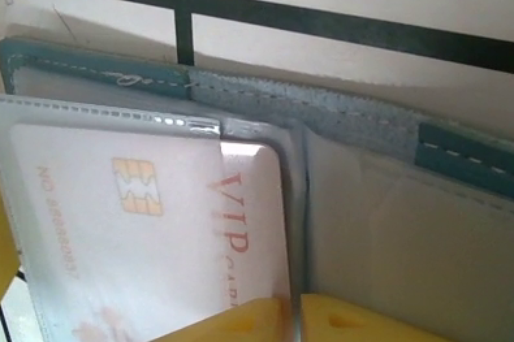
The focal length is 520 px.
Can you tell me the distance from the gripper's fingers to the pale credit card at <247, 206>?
Something like 25 mm.

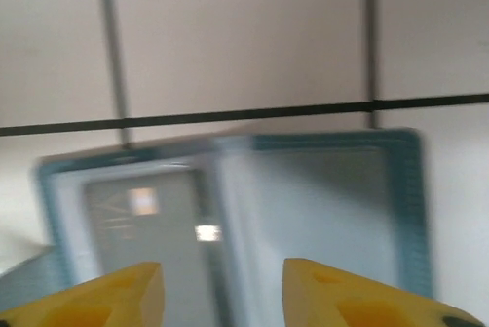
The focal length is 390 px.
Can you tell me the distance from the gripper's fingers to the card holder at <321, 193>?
Something like 76 mm.

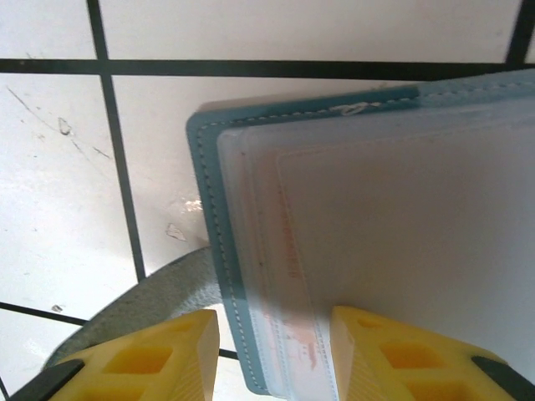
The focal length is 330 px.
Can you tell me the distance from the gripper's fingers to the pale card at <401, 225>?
Something like 44 mm.

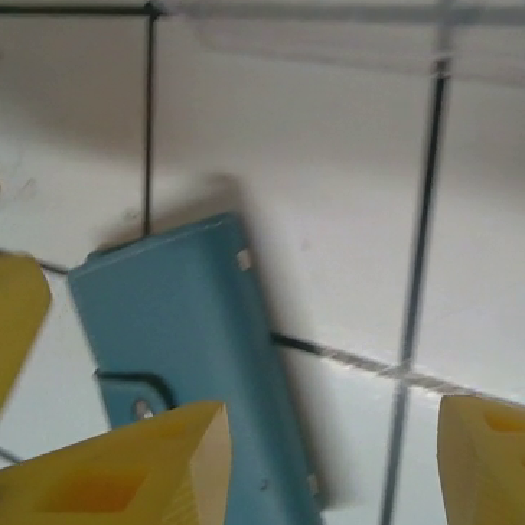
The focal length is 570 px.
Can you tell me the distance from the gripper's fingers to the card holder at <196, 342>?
Something like 90 mm.

